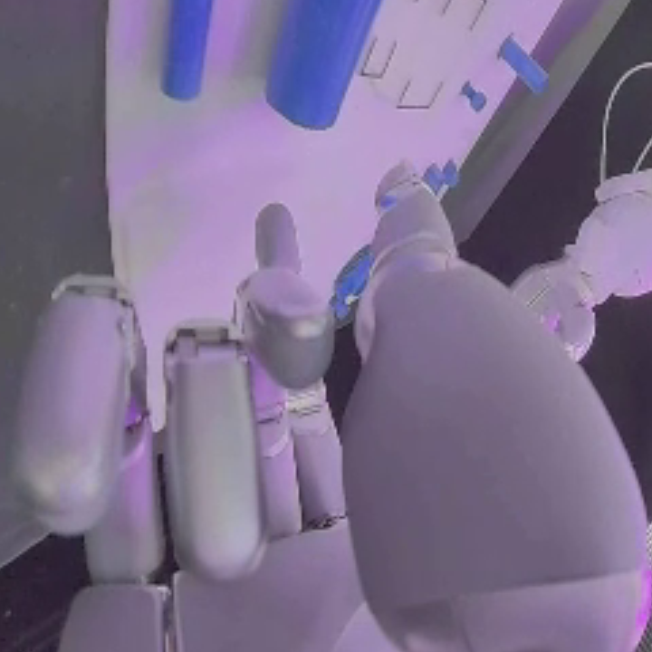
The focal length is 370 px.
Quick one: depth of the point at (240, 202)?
194 mm
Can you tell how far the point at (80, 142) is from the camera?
111 mm
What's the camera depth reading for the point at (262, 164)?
184 mm
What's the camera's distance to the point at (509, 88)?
338 mm
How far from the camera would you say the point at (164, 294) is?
202 mm
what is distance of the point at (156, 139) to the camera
130 mm
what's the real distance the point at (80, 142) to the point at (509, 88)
401 mm
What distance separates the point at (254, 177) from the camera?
187 mm
